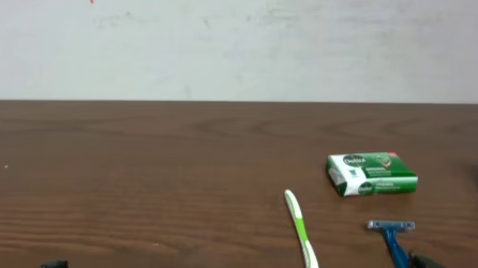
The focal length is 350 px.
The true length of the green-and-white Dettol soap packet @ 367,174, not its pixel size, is 3.6 inches.
